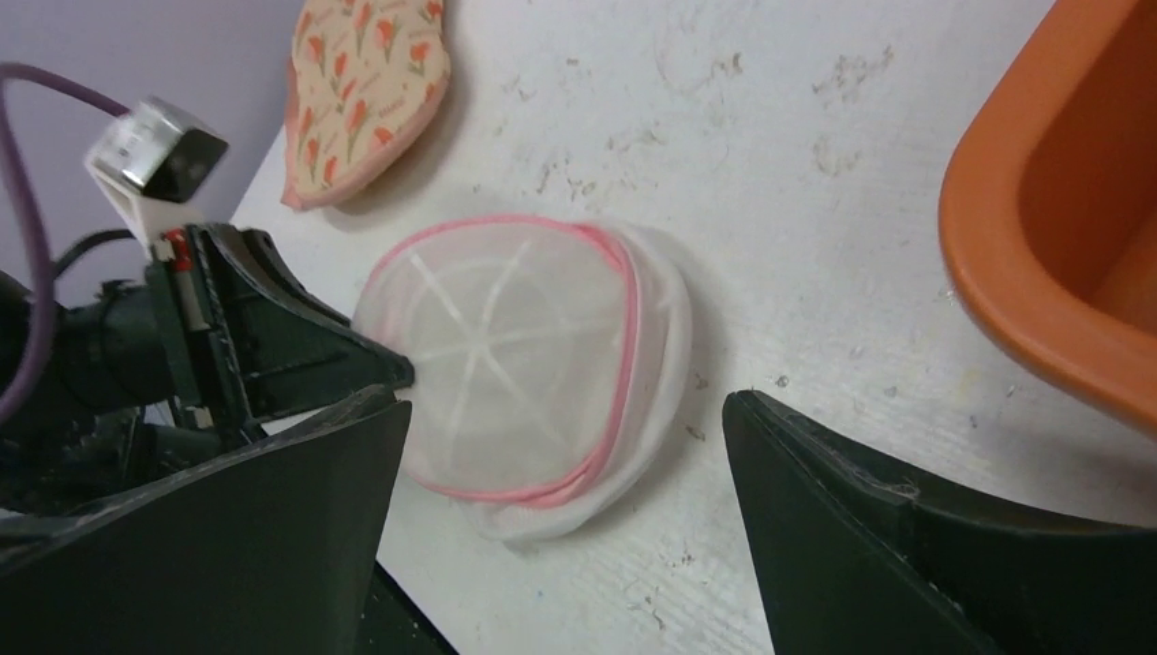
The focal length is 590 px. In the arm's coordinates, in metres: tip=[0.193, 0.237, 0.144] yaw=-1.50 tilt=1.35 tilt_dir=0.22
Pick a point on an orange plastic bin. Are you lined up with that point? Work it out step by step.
Orange plastic bin: at (1049, 180)
Going straight down, the gripper lands at: (743, 482)
Error right in the picture ≈ 0.117 m
Error up in the picture ≈ 0.048 m
Picture right, in the arm's axes = (cos(yaw), sin(yaw)) = (cos(-1.50), sin(-1.50)) = (0.071, -0.997)
Picture up, in the arm's axes = (-sin(yaw), cos(yaw)) = (0.997, 0.071)
Move = error right · picture right + error up · picture up = 0.117 · (0.071, -0.997) + 0.048 · (0.997, 0.071) = (0.056, -0.113) m
New position = tip + move = (0.193, 0.237) + (0.056, -0.113) = (0.249, 0.124) m
Length of the move = √(0.056² + (-0.113)²) = 0.126 m
Lined up (within 0.02 m)? 0.126 ≥ 0.02, so no
